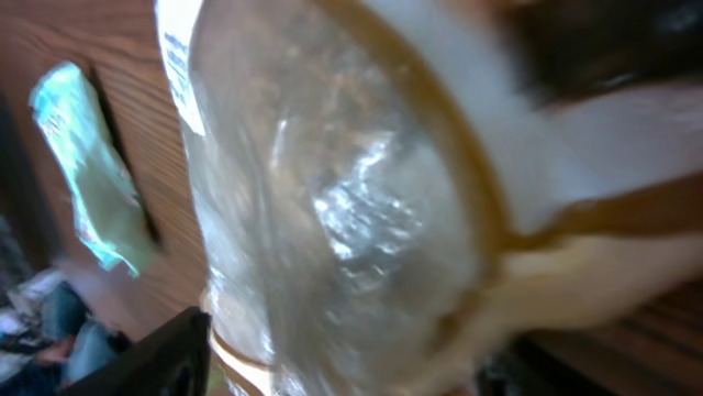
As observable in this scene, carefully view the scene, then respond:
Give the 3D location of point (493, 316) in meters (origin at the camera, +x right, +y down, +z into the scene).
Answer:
(0.037, 0.030, 0.090)

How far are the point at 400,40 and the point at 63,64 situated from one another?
247mm

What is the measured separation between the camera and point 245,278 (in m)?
0.149

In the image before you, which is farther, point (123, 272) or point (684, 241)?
point (123, 272)

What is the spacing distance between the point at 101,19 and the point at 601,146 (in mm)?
210

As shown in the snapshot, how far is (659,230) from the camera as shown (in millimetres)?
64

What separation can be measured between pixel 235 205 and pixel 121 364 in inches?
3.08

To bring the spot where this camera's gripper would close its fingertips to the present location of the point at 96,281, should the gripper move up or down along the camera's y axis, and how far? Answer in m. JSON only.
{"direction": "down", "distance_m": 0.067}

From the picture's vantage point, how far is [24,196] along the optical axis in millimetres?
425

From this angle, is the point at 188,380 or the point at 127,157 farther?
the point at 127,157

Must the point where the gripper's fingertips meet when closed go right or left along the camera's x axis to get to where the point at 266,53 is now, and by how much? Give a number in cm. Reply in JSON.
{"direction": "left", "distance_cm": 2.5}

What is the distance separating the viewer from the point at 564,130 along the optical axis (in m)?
0.068

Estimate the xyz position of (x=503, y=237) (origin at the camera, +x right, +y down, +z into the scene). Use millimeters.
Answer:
(36, 9, 82)

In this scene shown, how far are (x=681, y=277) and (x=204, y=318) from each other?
0.103 metres

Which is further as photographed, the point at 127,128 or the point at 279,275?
the point at 127,128

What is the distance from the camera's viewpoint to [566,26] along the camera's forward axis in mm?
62

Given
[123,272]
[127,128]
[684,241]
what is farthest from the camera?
[123,272]

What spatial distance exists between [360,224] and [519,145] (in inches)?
1.84

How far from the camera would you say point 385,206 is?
0.316 ft

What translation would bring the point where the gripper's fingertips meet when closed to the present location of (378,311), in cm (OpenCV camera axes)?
(0.9, 0.0, 1.2)

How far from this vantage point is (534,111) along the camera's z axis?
7.0cm

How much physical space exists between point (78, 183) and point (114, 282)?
0.205 meters

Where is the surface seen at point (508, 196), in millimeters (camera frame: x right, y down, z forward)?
(35, 0, 79)

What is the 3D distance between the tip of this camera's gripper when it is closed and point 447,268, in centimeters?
3.1

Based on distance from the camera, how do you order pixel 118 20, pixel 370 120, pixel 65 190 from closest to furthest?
pixel 370 120
pixel 118 20
pixel 65 190

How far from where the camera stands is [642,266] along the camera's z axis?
0.224 ft

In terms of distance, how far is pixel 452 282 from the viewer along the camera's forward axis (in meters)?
0.092
